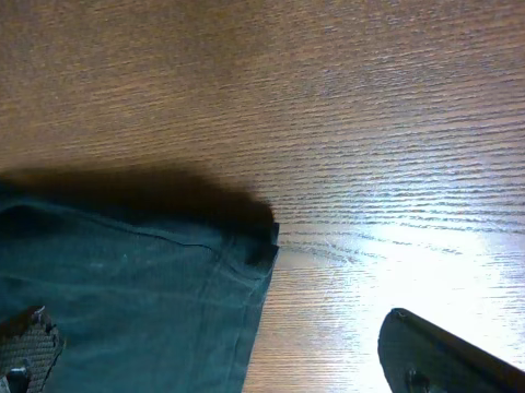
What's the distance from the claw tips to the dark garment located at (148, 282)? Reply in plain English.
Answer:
Around 0.12 m to the dark garment located at (148, 282).
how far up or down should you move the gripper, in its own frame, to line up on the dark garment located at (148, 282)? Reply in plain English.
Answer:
The up/down move of the end effector in its own frame that lines it up with the dark garment located at (148, 282) is 0.06 m down.
